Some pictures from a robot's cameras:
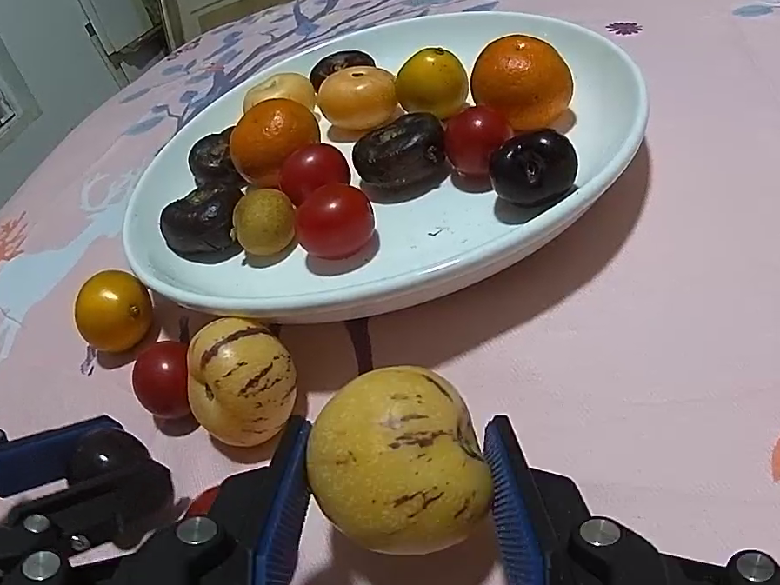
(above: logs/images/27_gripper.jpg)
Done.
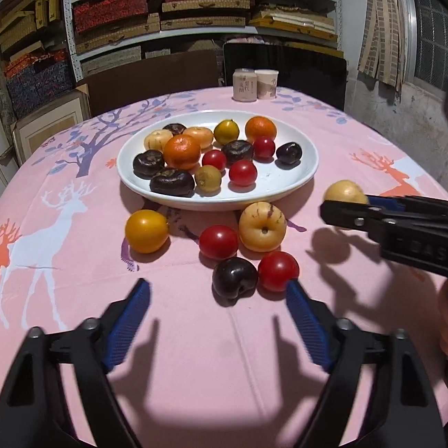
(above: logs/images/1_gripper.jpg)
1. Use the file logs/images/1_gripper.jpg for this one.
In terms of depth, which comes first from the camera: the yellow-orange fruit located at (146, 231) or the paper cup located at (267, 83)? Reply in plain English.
Looks like the yellow-orange fruit.
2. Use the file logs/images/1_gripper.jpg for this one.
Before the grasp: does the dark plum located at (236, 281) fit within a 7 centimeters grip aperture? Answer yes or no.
yes
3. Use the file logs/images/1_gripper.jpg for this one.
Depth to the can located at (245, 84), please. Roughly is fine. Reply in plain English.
Depth: 45 centimeters.
